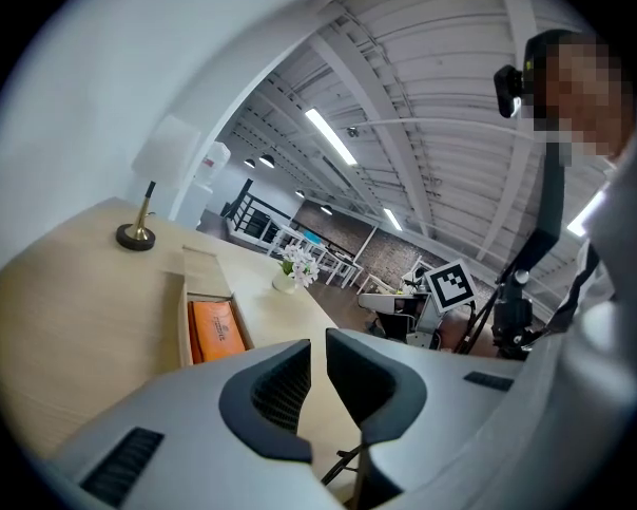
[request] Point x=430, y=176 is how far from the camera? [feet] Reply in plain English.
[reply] Along the camera's viewing axis, point x=430, y=176 is 8 ft out.
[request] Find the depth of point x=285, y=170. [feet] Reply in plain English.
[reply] Point x=285, y=170 sits 16 ft from the camera.
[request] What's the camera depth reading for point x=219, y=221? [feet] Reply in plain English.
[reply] From the viewpoint of this photo, point x=219, y=221 is 11 ft away.
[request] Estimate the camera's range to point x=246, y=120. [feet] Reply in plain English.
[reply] Point x=246, y=120 is at a depth of 11 ft.
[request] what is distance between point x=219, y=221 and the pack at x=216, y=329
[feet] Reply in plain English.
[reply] distance from point x=219, y=221 to the pack at x=216, y=329 is roughly 13 ft
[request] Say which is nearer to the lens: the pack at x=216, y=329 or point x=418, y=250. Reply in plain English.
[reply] Between the pack at x=216, y=329 and point x=418, y=250, the one that comes first in depth is the pack at x=216, y=329.
